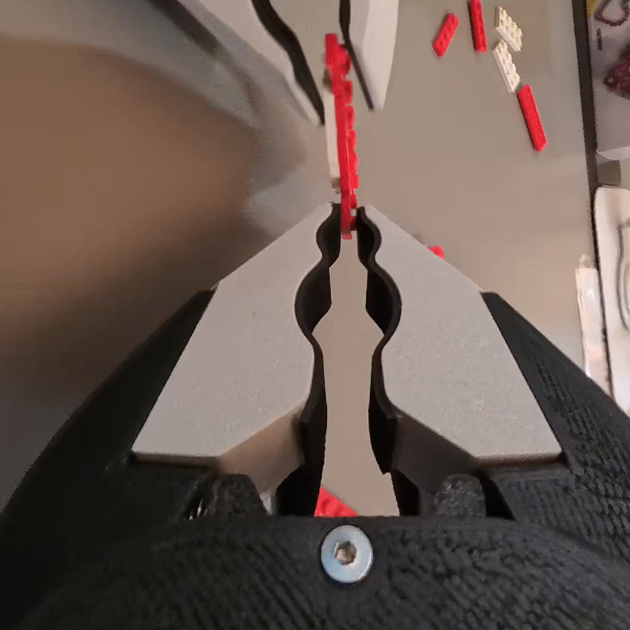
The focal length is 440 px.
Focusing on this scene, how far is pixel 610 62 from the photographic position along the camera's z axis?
38.3 cm

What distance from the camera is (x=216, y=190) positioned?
0.14 meters

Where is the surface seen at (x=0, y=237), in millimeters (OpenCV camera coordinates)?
(-73, -20, 108)

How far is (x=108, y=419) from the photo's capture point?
2.99 inches

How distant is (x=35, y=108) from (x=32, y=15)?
24 millimetres

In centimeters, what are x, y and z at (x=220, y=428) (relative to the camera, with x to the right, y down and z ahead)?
(-1.4, 1.6, 7.3)

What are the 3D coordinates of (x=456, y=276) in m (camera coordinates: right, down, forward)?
(0.033, -0.010, 0.098)

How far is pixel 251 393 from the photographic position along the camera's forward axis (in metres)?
0.08

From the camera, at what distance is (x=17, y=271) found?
111mm

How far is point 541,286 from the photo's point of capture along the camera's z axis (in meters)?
0.31

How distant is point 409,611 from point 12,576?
0.152ft

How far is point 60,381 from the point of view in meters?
0.12

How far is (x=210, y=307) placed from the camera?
9.5 cm

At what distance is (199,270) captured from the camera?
0.14 meters

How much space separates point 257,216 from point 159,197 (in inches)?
1.35
